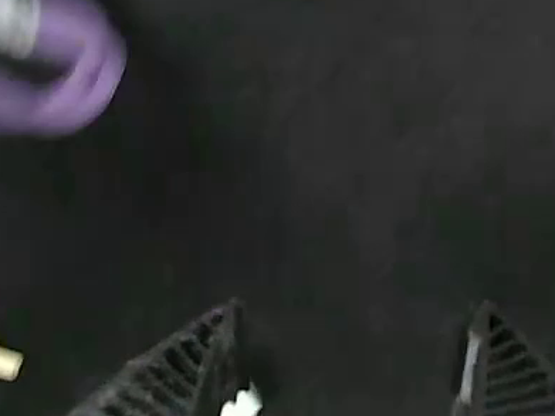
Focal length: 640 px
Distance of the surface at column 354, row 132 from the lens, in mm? Approximately 229 mm
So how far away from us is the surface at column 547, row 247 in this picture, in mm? Approximately 215 mm
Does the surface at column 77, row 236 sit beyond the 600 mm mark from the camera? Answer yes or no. No
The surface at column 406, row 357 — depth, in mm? Approximately 215 mm
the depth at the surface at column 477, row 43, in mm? Approximately 229 mm
